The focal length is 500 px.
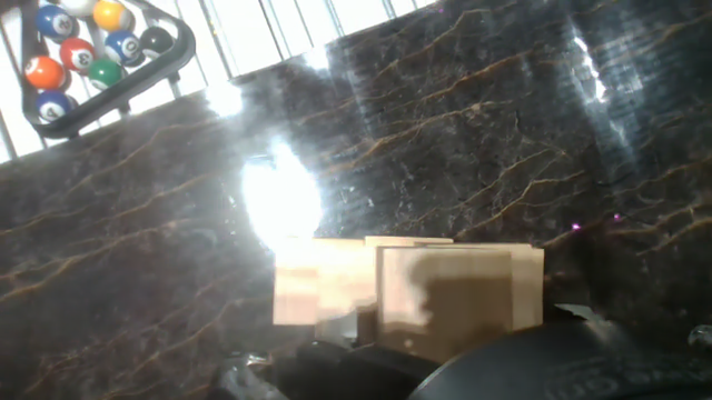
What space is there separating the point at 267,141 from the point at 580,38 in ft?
0.868

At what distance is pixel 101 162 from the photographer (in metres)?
0.395

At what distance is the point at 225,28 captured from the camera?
1.322 ft

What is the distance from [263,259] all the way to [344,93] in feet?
0.480

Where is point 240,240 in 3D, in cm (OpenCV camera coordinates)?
(-9.6, 2.9, 39.5)

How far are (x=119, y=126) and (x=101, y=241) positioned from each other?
9.1 centimetres

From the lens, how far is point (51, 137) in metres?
0.395

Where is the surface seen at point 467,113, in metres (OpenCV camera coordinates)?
(0.084, -0.072, 0.404)

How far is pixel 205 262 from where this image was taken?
0.393 metres

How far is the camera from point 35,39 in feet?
1.260

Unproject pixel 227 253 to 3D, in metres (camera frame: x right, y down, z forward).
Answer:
(-0.106, 0.040, 0.394)

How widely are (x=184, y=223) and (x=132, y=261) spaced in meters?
0.048

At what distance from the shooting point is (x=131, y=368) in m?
0.388

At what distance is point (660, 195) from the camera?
40.4 cm

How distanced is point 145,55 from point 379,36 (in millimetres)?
183

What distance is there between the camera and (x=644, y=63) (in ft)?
1.339

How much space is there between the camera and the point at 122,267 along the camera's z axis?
1.283 feet

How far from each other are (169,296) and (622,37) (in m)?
0.414
